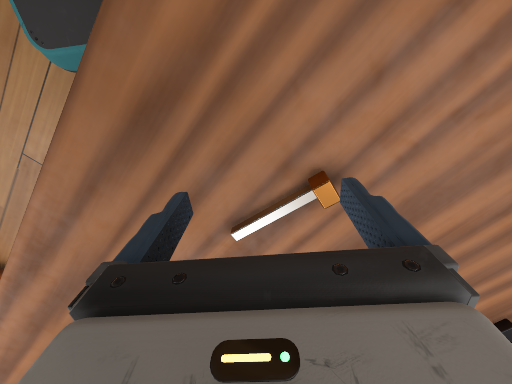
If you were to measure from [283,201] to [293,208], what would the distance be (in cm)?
1.4

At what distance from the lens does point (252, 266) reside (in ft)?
0.237

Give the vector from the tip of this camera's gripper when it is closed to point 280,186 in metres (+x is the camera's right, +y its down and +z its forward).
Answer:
(0.022, -0.010, 0.085)

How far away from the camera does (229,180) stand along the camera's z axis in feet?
0.811

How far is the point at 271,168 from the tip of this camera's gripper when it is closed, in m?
0.082

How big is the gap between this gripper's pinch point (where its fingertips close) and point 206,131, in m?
0.104

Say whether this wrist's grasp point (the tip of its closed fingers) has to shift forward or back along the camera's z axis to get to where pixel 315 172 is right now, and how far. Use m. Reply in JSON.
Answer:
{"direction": "forward", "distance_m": 0.076}

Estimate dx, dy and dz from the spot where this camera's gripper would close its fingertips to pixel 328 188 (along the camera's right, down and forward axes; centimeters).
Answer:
(6.5, -0.7, 5.3)

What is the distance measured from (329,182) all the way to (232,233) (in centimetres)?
12.5

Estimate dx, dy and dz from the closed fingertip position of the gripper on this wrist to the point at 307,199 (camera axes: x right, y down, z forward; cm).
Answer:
(5.0, 0.5, 7.5)

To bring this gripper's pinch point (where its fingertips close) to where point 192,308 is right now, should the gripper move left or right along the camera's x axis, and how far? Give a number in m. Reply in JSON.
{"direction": "left", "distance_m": 0.023}

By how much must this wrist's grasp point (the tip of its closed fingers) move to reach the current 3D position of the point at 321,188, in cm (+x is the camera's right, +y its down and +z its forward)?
(5.9, -0.7, 5.3)

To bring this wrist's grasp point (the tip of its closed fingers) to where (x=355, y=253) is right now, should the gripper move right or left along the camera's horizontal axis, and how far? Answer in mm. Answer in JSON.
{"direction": "right", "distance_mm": 27}

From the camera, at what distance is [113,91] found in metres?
0.209

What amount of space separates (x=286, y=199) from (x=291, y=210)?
0.044ft

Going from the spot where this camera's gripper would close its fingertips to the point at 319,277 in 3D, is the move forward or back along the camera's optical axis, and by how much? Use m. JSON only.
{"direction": "back", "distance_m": 0.098}

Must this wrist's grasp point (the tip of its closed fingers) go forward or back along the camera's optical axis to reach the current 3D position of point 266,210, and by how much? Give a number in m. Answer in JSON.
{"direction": "forward", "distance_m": 0.093}

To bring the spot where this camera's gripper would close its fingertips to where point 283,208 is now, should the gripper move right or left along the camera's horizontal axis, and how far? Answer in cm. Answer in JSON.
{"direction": "right", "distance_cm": 2.5}

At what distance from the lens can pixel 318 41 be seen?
18.6 cm

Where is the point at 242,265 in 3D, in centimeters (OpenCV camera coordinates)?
(-0.4, 2.4, 7.3)
